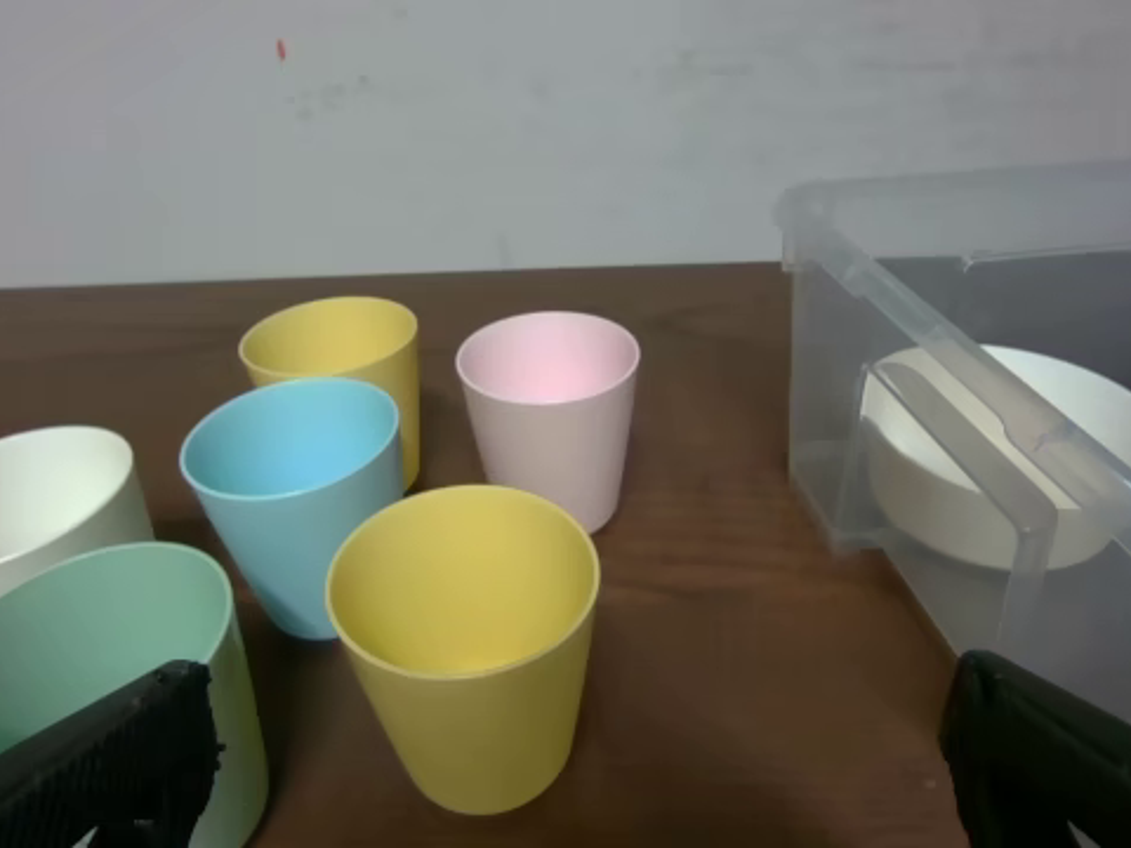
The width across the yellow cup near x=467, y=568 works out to 2.7 in.
